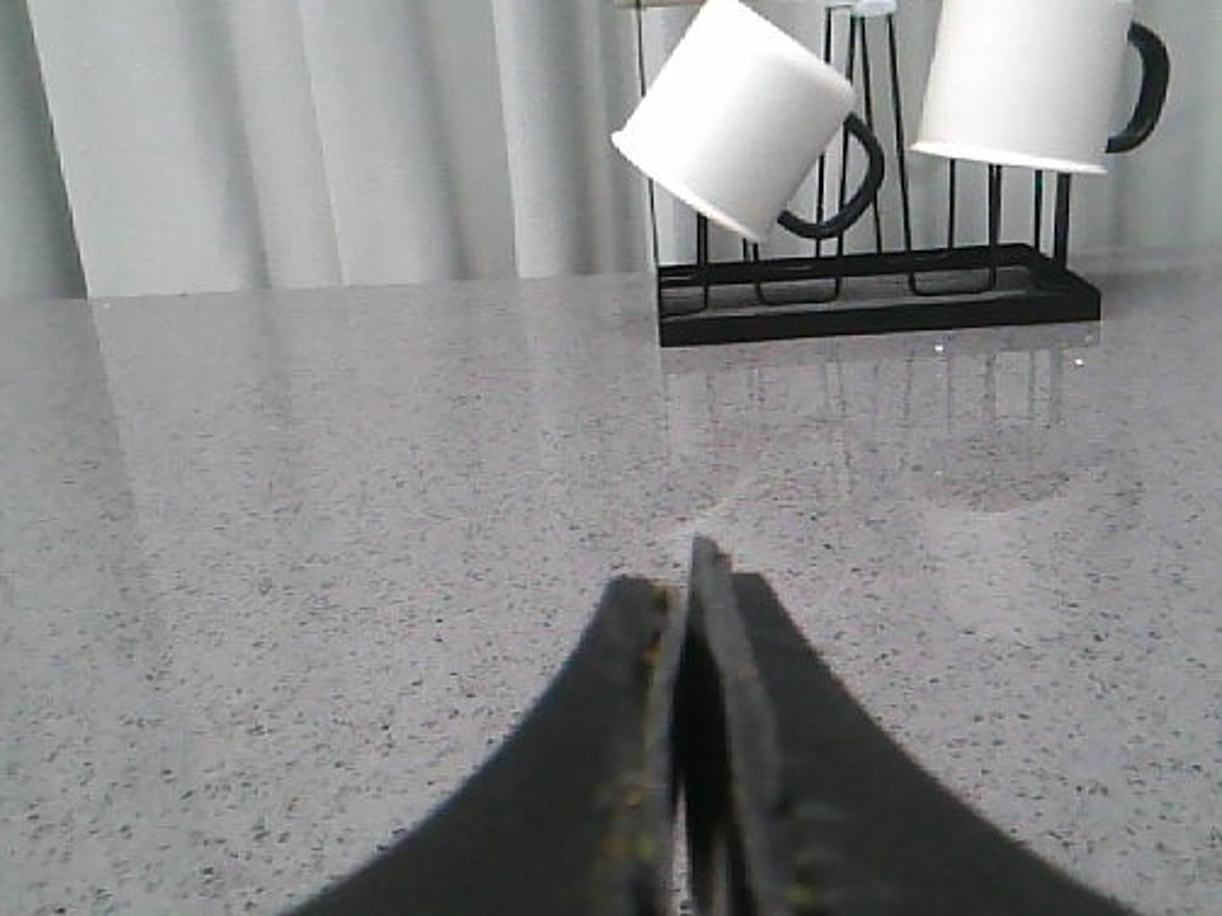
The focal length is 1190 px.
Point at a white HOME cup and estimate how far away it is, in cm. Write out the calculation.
Position in the image: (742, 110)
Edge pixels: (707, 215), (818, 59)
Span in pixels = √((818 - 707)² + (215 - 59)²) = 191 px
Real span ≈ 8.4 cm
Distance from the camera = focal length · real span / span in pixels = 1190 · 8.4 / 191 = 52.3 cm
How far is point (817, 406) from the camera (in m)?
0.506
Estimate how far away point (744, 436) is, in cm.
47.6
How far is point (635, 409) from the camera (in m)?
0.514
